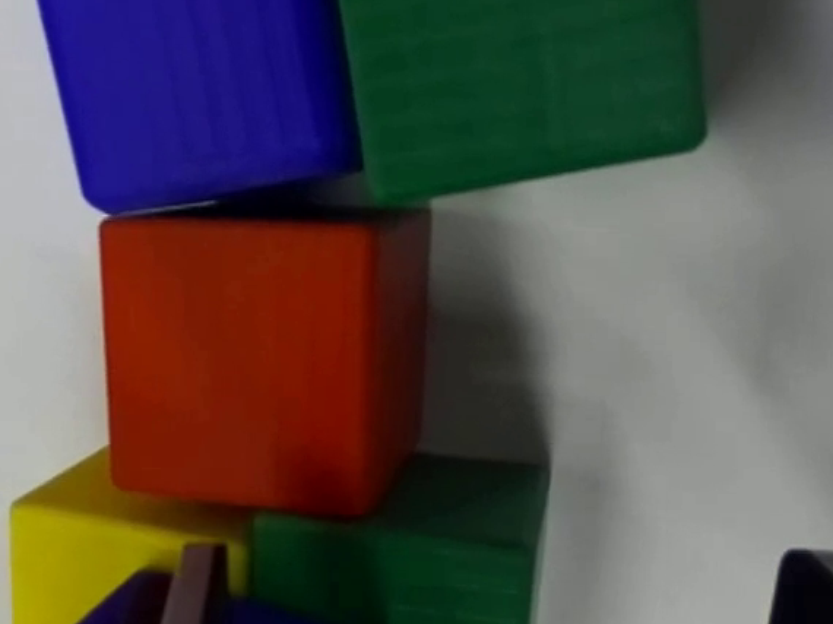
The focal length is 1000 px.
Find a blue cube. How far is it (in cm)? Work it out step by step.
Pixel: (189, 12)
Endpoints: (56, 75), (339, 31)
Apparent size = √((339 − 56)² + (75 − 31)²) = 286 px
Actual size ≈ 4.8 cm
Depth = focal length × actual size / apparent size = 1000 × 4.8 / 286 = 16.8 cm
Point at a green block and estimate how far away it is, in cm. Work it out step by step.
Pixel: (520, 29)
Endpoints: (350, 68), (699, 36)
Apparent size = √((699 − 350)² + (68 − 36)²) = 350 px
Actual size ≈ 5.0 cm
Depth = focal length × actual size / apparent size = 1000 × 5.0 / 350 = 14.3 cm
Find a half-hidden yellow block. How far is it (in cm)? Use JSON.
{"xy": [98, 534], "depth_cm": 19.1}
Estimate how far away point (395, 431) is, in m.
0.19
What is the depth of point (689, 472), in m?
0.21
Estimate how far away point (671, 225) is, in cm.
19.3
